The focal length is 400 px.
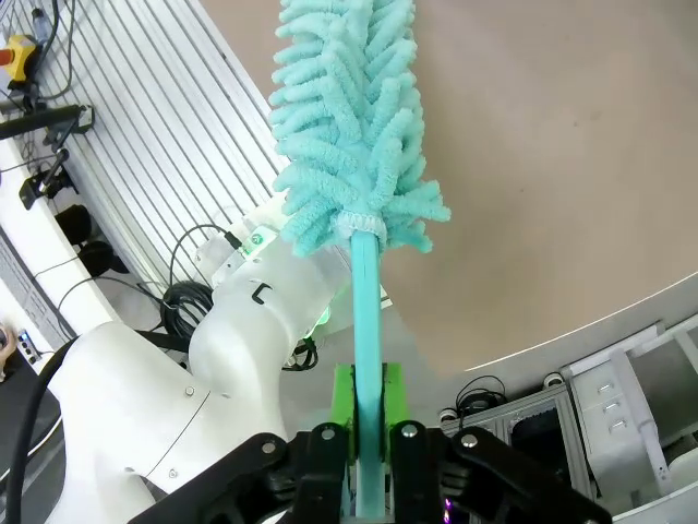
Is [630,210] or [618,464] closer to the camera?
[630,210]

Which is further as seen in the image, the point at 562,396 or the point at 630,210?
the point at 562,396

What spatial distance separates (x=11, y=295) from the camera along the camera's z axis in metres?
0.738

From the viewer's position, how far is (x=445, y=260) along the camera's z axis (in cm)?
40.9

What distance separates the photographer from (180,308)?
0.711 m

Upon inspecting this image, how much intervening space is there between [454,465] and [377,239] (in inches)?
3.00

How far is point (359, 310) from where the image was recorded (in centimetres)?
13.2

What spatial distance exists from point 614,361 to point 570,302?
48.72 inches

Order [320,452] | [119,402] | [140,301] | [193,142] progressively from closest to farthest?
1. [320,452]
2. [119,402]
3. [193,142]
4. [140,301]

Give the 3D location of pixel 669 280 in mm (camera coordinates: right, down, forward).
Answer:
(377, 9, 350)

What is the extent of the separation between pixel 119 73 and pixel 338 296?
20.96 inches

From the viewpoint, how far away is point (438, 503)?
0.243 ft

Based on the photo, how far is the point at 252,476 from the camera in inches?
3.56

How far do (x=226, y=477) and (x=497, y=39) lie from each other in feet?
1.234

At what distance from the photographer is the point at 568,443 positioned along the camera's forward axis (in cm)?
113.3

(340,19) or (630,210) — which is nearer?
(340,19)

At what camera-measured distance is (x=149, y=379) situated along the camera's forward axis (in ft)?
1.009

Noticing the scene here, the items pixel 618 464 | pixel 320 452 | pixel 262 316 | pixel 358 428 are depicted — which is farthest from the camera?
pixel 618 464

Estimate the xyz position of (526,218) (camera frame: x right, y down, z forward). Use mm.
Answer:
(182, -54, 368)

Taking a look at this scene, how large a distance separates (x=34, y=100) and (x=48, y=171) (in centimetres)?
19.0

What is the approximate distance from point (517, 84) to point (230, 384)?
397 millimetres

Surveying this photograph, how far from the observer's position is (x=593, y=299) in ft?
1.271

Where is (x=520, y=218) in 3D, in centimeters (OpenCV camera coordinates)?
(17.6, -5.4, 37.0)
